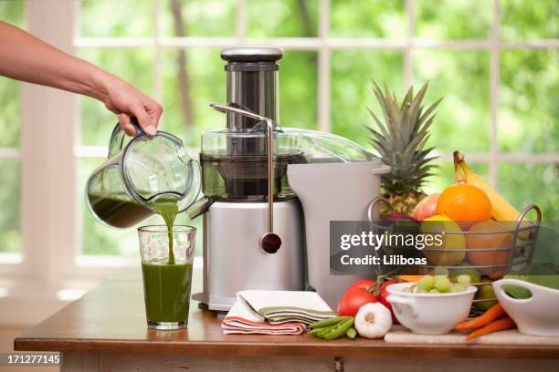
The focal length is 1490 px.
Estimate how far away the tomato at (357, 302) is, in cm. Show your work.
Edges: (337, 314), (370, 292)
True size ~ 5.8 cm
Size in the image = sqrt((370 - 337)**2 + (314 - 292)**2) = 40 px
Depth = focal length * true size / size in the image = 1490 * 5.8 / 40 = 216.1 cm
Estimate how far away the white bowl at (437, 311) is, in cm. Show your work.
Edges: (386, 299), (472, 303)
True size ~ 12.2 cm
Size in the image = sqrt((472 - 386)**2 + (303 - 299)**2) = 86 px
Depth = focal length * true size / size in the image = 1490 * 12.2 / 86 = 211.4 cm
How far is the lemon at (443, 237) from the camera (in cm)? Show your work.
Edges: (443, 215), (443, 266)
True size ~ 7.5 cm
Size in the image = 266 - 215 = 51 px
Depth = focal length * true size / size in the image = 1490 * 7.5 / 51 = 219.1 cm
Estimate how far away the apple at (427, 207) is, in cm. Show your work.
Edges: (413, 218), (440, 193)
True size ~ 5.8 cm
Size in the image = sqrt((440 - 413)**2 + (218 - 193)**2) = 37 px
Depth = focal length * true size / size in the image = 1490 * 5.8 / 37 = 233.6 cm
